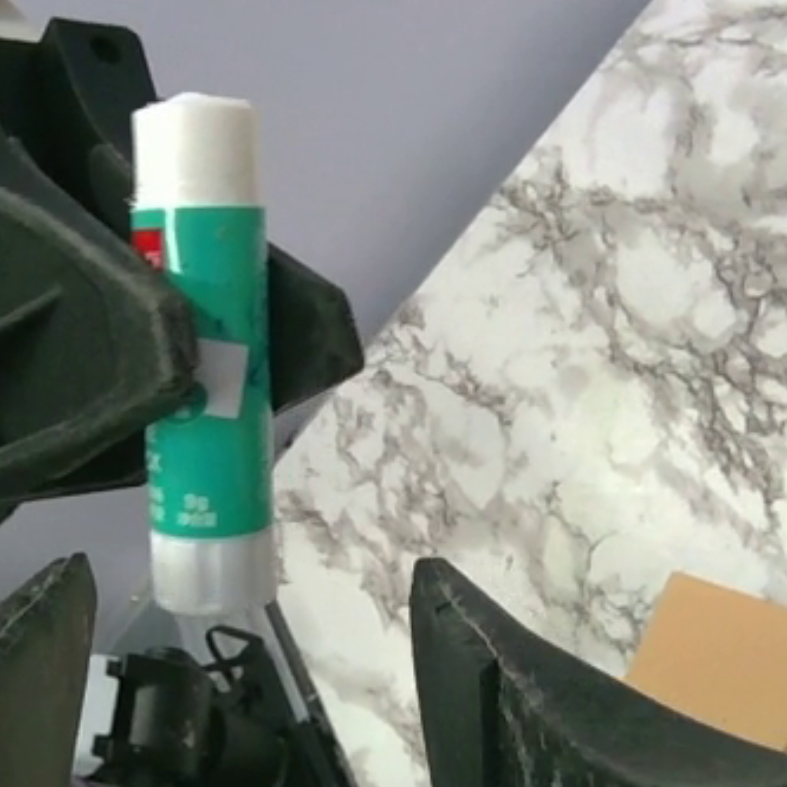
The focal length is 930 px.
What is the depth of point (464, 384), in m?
0.66
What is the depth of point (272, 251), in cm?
13.6
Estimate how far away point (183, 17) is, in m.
0.64
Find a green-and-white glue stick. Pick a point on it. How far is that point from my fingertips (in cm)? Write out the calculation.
Where the fingertips would meet: at (249, 577), depth ≈ 14.9 cm
Green-and-white glue stick: at (197, 211), depth ≈ 12.6 cm
Forward = object depth − fingertip depth = 12.6 − 14.9 = -2.3 cm
Right of the fingertips ≈ -0.6 cm
Down from the fingertips ≈ -5.3 cm
Total distance = √(forward² + right² + down²) = √((-2.3)² + (-0.6)² + (-5.3)²) = 5.8 cm
